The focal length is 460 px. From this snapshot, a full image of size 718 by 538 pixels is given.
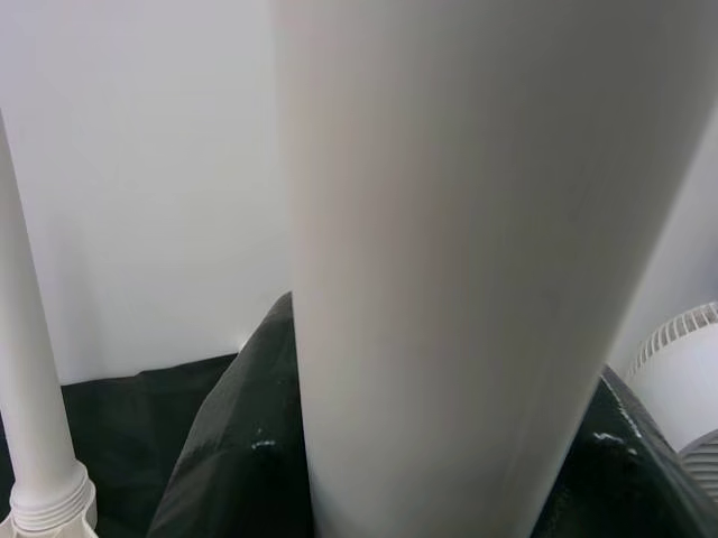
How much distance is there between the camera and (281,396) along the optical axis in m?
0.061

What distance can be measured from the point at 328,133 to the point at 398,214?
1.3 centimetres

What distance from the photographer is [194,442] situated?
0.190ft

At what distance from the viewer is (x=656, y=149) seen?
0.167 feet

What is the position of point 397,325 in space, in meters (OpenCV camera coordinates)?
(0.004, 0.007, 0.059)

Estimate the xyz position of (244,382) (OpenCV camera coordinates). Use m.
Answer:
(-0.016, 0.016, 0.063)

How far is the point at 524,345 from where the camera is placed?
0.059 metres

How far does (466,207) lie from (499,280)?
10 millimetres

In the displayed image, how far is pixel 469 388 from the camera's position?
0.060 metres

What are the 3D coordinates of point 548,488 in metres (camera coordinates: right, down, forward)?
(0.026, 0.030, 0.063)

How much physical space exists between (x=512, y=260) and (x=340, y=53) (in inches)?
1.22

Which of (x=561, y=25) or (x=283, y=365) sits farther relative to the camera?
(x=283, y=365)

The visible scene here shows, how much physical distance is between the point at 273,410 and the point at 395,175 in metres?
0.034

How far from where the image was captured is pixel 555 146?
1.93 inches

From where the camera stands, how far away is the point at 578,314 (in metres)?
0.059

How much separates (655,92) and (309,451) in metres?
0.058

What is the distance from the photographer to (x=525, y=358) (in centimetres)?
6.0

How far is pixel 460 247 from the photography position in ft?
0.176
